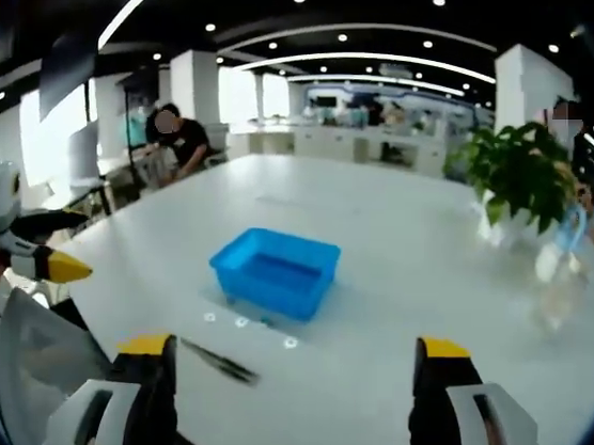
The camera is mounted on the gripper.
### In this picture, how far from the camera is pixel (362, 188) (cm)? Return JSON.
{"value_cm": 76.0}

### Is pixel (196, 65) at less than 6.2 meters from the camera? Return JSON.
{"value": true}

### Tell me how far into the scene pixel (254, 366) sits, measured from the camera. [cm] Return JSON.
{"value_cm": 22.6}

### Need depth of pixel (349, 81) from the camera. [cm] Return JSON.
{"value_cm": 494.8}

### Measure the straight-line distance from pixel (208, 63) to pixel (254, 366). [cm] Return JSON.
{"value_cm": 440.4}

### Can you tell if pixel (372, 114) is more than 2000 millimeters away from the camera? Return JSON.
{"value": true}

